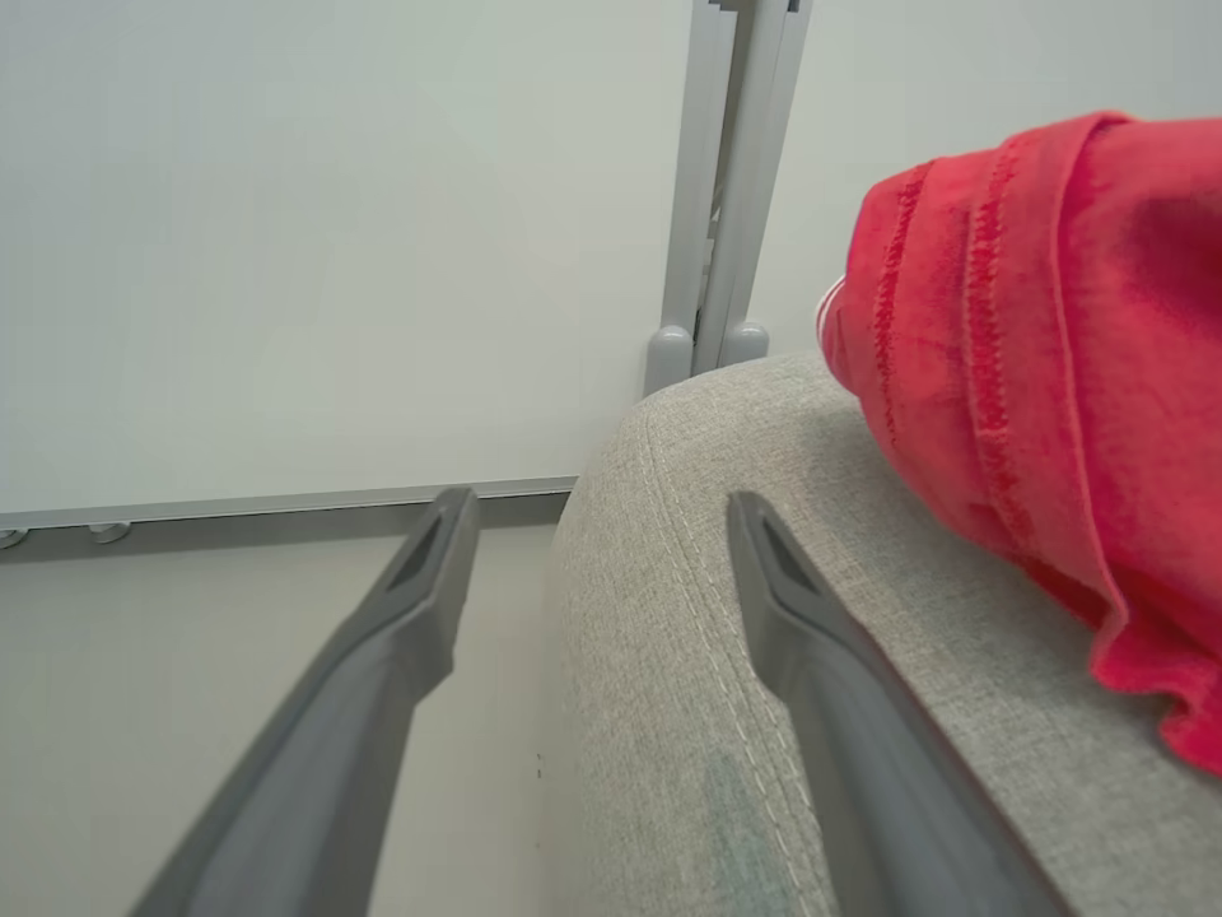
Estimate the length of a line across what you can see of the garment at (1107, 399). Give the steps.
Actual size ≈ 10.6 cm
Opposite edges: (1107, 115), (1107, 684)
Size in the image = 684 − 115 = 569 px
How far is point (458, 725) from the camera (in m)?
0.460
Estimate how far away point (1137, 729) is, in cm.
11.7
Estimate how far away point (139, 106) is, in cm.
38.1
